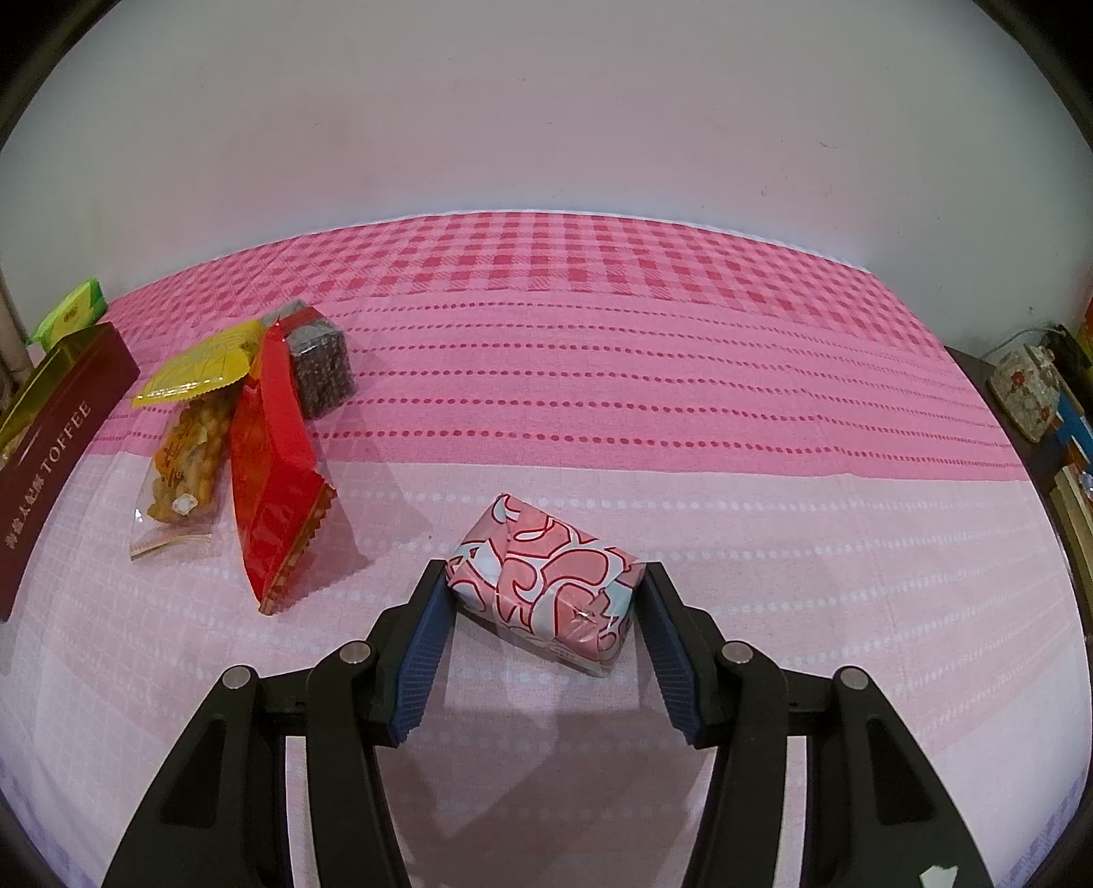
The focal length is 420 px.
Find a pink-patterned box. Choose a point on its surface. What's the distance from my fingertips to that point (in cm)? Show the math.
Where the fingertips would meet: at (547, 580), depth ≈ 12.9 cm
Pink-patterned box: at (546, 595), depth ≈ 10.2 cm
Ahead = object depth − fingertip depth = 10.2 − 12.9 = -2.7 cm
Right of the fingertips ≈ 0.0 cm
Down from the fingertips ≈ -0.4 cm
Straight-line distance = √(ahead² + right² + down²) = √((-2.7)² + 0.0² + (-0.4)²) = 2.7 cm
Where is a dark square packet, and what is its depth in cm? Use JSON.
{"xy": [318, 371], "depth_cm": 16.1}
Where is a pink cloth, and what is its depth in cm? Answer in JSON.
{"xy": [614, 382], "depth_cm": 18.7}
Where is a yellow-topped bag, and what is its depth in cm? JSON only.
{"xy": [184, 422], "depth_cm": 14.4}
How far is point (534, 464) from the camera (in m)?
0.156
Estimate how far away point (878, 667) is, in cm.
10.1
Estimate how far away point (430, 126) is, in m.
0.277
